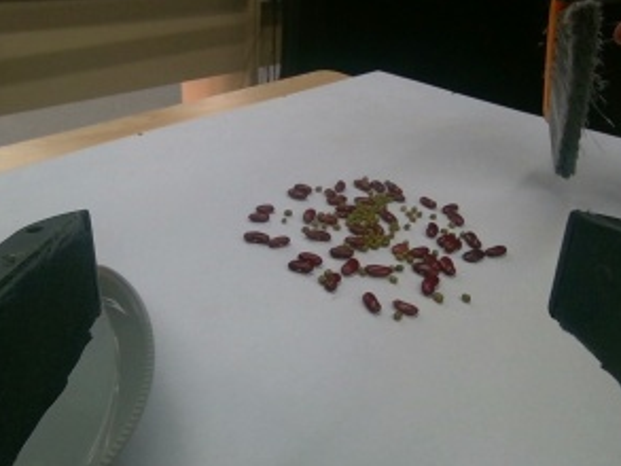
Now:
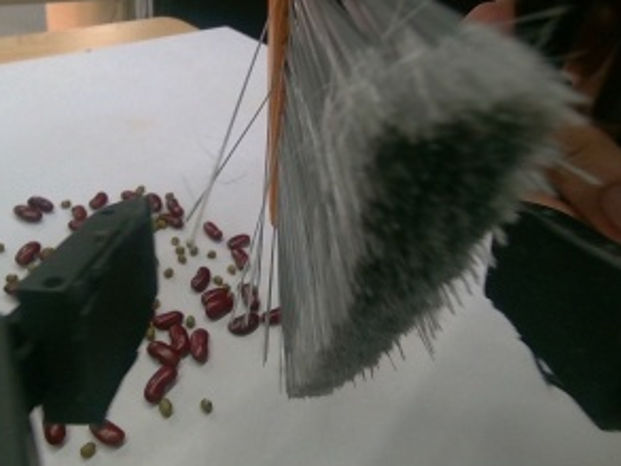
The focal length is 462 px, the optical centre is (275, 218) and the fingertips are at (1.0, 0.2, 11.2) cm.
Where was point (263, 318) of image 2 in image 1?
[486, 253]
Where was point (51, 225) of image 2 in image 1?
[315, 201]
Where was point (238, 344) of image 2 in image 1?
[473, 267]
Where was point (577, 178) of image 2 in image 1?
out of view
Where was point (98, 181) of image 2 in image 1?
[334, 174]
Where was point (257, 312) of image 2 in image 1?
[481, 249]
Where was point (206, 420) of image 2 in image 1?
[468, 306]
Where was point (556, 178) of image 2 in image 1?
out of view
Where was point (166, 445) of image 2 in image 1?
[446, 318]
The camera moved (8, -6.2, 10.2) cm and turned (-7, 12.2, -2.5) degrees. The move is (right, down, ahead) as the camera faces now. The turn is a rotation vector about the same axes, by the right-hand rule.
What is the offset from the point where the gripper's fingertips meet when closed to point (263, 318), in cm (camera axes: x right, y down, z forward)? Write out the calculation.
Match in image 1: (486, 253)
Lens distortion: small
Without the rotation = (486, 253) rotated by (7, -12.2, 2.5) degrees = (375, 202)
Parallax in y = 202 - 318 = -116 px
Pixels from centre = 202 - 218 = -16 px
Depth = (focal length × move down - pixels from centre × move ahead) / parallax = (462 × (-6.2) - (-16) × 10.2) / (-116) = (-2864.4 - (-163.2)) / (-116) = -2701.2 / (-116) = 23.3 cm
Right of the camera = (x - centre x) × depth / focal length = (263 - 275) × 23.3 / 462 = -0.6 cm
Down from the camera = (y - centre y) × depth / focal length = (318 - 218) × 23.3 / 462 = 5.0 cm
Offset = (right, down, depth) - fingertips = (-0.6, 5.0, 23.3) - (1.0, 0.2, 11.2) = (-1.6, 4.8, 12.1) cm
Between the fingers? no
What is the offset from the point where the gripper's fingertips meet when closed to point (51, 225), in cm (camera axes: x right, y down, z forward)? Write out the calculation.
Match in image 1: (315, 201)
Lens distortion: small
Without the rotation = (315, 201) rotated by (7, -12.2, 2.5) degrees = (218, 143)
Parallax in x = 218 - 51 = 167 px
Pixels from centre = 218 - 275 = -57 px
Depth = (focal length × move right - pixels from centre × move ahead) / parallax = (462 × 8 - (-57) × 10.2) / 167 = (3696 - (-581.4)) / 167 = 4277.4 / 167 = 25.6 cm
Right of the camera = (x - centre x) × depth / focal length = (51 - 275) × 25.6 / 462 = -12.4 cm
Down from the camera = (y - centre y) × depth / focal length = (225 - 218) × 25.6 / 462 = 0.4 cm
Offset = (right, down, depth) - fingertips = (-12.4, 0.4, 25.6) - (1.0, 0.2, 11.2) = (-13.4, 0.2, 14.4) cm
Between the fingers? no
